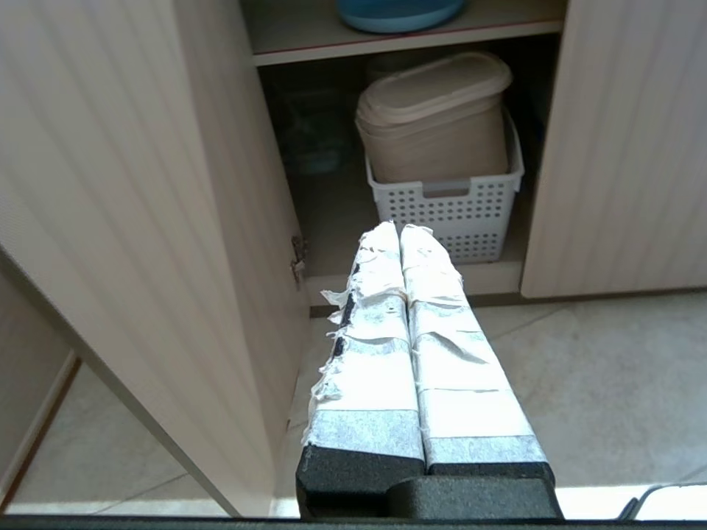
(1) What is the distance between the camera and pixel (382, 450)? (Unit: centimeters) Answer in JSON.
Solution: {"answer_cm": 6.9}
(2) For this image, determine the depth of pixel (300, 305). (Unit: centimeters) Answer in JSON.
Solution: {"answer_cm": 86.6}
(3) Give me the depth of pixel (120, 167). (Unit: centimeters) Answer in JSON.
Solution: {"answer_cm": 38.3}
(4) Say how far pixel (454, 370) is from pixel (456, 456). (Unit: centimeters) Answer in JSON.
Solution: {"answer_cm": 1.6}
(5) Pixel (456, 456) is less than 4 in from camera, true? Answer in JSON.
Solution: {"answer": true}
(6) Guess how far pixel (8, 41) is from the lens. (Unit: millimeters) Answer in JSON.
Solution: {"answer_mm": 286}
